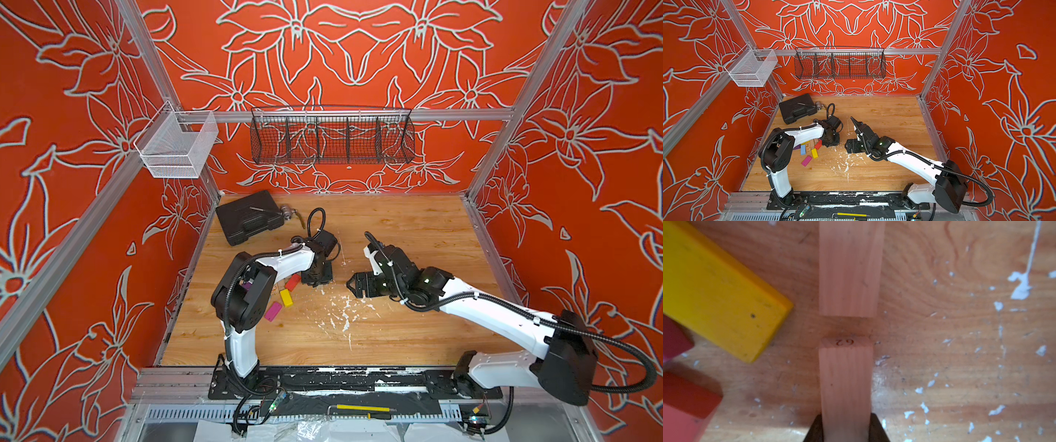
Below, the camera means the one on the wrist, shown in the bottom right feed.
[request] I'd like to know the vertical offset, gripper frame, from my fingers' line to the pale wood block near (846,382). Measure in m.
[reply] up: 0.04
[request] Sideways distance, fingertips to the yellow block near (698,278), in m?
[reply] left: 0.05
[request] According to the camera on the gripper, do we move up or down to point at the yellow block near (698,278)?
[reply] up
